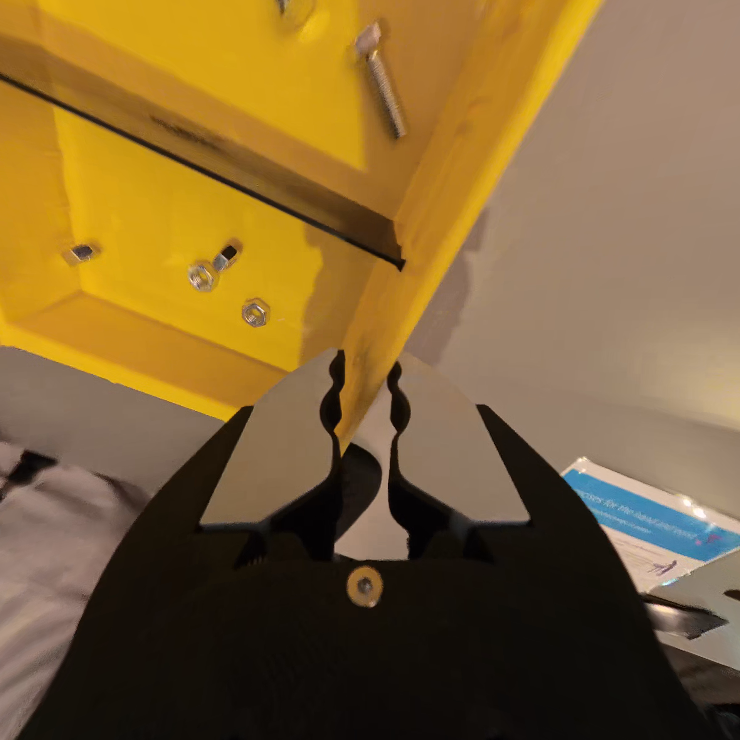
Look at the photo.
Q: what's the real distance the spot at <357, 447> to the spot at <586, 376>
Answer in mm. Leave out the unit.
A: 186
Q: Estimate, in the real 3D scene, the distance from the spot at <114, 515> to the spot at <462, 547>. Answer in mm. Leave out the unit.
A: 415
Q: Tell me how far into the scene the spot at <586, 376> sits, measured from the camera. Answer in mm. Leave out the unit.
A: 217
